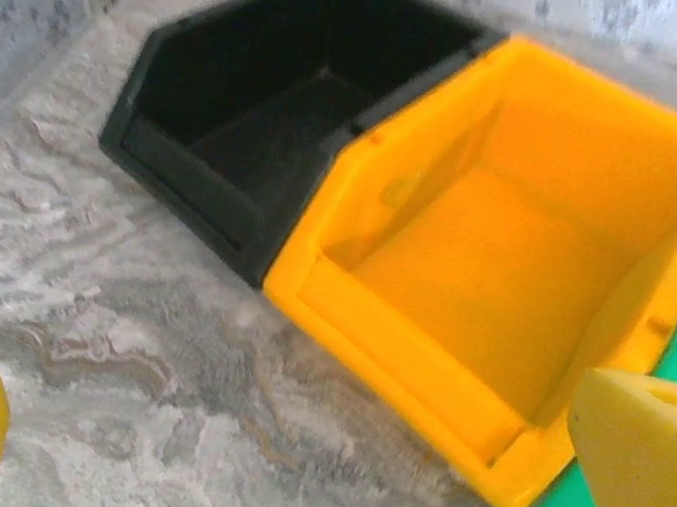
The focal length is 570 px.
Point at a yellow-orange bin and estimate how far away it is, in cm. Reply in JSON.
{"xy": [510, 238], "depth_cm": 29.7}
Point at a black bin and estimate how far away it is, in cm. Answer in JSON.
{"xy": [245, 94], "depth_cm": 34.2}
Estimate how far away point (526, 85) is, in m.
0.286
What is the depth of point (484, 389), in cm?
18.9
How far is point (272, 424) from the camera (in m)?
0.225
